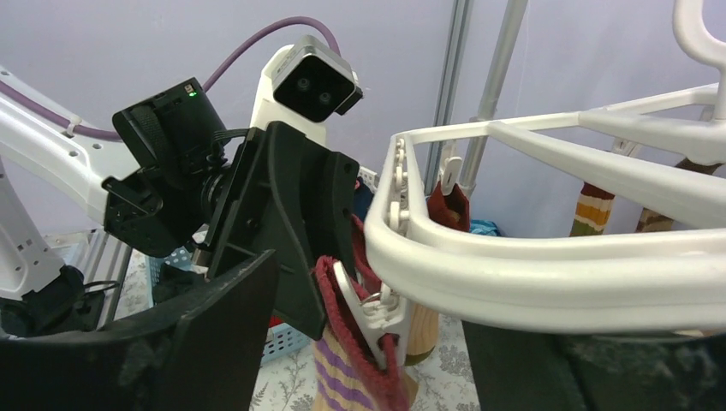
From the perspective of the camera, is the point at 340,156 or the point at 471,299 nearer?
the point at 471,299

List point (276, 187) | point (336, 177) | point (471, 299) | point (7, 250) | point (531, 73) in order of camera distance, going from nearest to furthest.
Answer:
1. point (471, 299)
2. point (276, 187)
3. point (336, 177)
4. point (7, 250)
5. point (531, 73)

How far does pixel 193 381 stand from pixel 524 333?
2.86 inches

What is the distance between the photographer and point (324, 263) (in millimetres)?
173

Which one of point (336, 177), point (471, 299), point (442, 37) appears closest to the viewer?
point (471, 299)

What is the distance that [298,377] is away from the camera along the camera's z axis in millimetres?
545

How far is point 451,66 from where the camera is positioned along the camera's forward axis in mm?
825

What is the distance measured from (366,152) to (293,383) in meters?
0.549

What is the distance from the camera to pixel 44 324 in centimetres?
48.7

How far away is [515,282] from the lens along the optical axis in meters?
0.073

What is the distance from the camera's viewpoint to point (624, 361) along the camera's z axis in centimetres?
5.2

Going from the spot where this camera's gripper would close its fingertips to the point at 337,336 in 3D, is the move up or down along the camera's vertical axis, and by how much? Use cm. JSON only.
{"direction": "down", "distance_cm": 3.7}

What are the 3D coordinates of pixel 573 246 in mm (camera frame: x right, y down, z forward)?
(44, 8, 79)

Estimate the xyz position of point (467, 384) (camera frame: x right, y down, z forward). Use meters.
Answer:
(0.150, 0.262, 0.551)

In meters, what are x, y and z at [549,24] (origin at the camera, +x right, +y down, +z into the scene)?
(0.294, -0.298, 0.590)

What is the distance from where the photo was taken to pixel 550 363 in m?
0.070

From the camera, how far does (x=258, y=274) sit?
0.402ft

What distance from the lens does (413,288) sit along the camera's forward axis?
9.2 cm

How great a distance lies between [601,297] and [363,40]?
775 mm

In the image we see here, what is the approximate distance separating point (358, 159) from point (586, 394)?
0.865m

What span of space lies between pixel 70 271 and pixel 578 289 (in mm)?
643

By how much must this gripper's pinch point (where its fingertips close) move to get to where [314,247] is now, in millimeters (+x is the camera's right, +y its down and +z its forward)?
(-30, 4, 69)

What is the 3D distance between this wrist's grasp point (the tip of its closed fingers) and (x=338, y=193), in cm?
8.9

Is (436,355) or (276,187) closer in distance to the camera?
(276,187)

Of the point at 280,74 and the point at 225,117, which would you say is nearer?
the point at 280,74

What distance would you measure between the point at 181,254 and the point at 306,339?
1.004ft

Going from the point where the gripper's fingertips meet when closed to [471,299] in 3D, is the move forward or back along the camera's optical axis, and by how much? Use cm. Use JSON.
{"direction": "back", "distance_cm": 7.0}
